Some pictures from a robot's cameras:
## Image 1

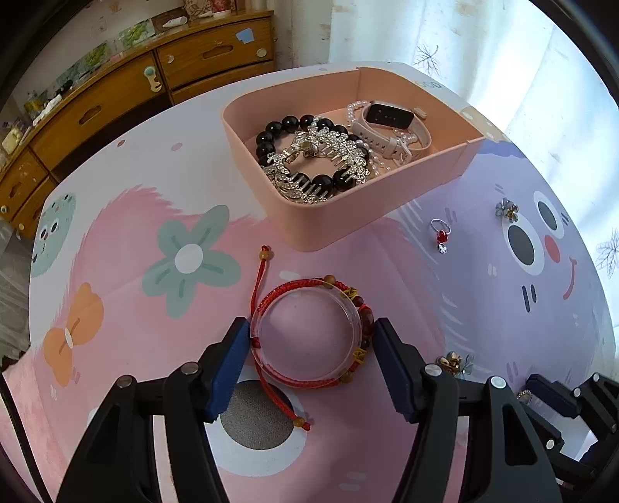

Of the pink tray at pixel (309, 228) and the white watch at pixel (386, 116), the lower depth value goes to the pink tray.
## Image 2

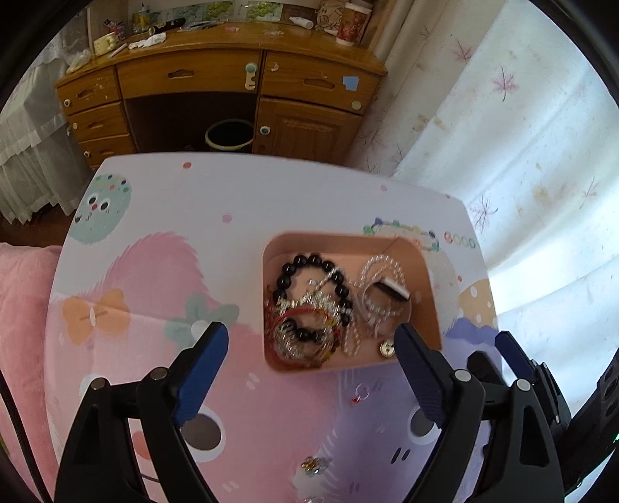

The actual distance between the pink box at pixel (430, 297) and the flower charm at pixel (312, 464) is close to 8.4 in.
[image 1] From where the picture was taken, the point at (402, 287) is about 5.3 in away.
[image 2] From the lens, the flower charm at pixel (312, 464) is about 6.9 in away.
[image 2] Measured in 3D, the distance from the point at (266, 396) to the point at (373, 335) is 5.0 in.
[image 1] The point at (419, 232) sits 6.0 in from the camera.
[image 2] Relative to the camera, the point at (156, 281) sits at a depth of 8.5 in.
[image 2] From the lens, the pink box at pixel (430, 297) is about 9.0 in away.
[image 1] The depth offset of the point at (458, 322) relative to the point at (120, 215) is -1.2 in.
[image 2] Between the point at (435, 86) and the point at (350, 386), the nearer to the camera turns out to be the point at (350, 386).
